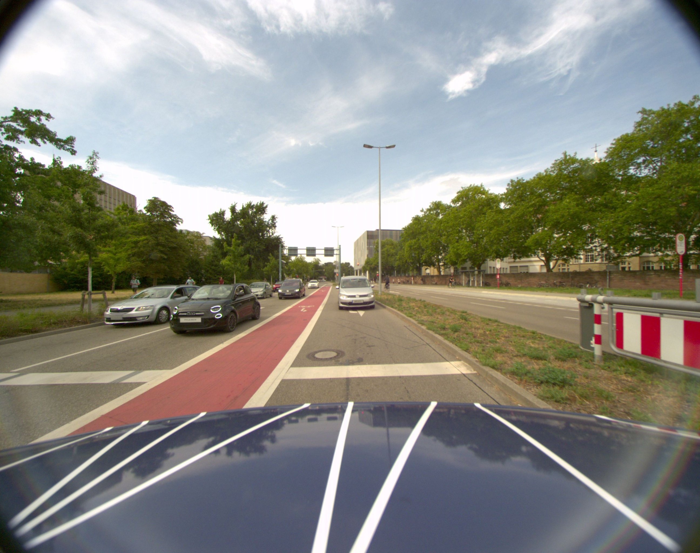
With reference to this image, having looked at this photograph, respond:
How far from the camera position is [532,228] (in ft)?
127

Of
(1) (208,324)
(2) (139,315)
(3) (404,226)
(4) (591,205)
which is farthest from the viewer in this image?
(3) (404,226)

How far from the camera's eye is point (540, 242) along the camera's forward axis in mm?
33023

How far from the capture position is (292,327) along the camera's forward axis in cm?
867

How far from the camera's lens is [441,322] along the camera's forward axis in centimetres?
773

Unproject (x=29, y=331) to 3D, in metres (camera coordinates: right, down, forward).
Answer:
(-9.77, 1.59, 7.45)

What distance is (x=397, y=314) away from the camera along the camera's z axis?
9521mm

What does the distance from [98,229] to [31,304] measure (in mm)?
11154

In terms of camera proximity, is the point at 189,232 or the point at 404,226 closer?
the point at 189,232

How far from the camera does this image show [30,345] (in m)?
6.90

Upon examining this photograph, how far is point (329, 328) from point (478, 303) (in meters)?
10.1

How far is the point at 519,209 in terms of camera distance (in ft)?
105

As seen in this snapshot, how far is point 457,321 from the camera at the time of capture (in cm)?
771

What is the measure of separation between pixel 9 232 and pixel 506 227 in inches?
1718

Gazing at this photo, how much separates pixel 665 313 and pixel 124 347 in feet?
65.0

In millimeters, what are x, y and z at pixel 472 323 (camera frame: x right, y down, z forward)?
(3618, 1334, 7365)

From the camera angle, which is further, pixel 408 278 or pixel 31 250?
pixel 408 278

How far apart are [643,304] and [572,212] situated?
1808 cm

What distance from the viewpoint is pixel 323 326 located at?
8698mm

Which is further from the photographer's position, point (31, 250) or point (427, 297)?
point (427, 297)

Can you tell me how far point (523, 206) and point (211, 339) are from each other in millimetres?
38156

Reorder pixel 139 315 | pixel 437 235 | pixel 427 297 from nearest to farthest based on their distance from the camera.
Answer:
pixel 139 315 < pixel 427 297 < pixel 437 235

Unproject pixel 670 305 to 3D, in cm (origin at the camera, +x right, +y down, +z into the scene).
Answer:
(1514, 123, 1166)
